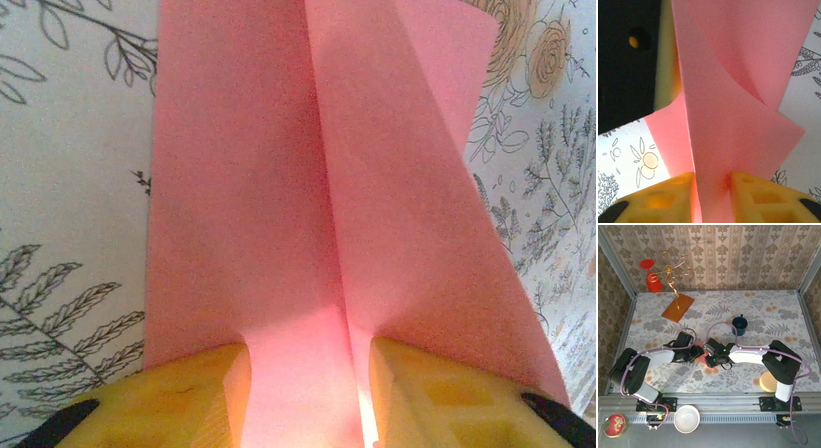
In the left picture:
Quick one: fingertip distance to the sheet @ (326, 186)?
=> 1.7 in from the fingertips.
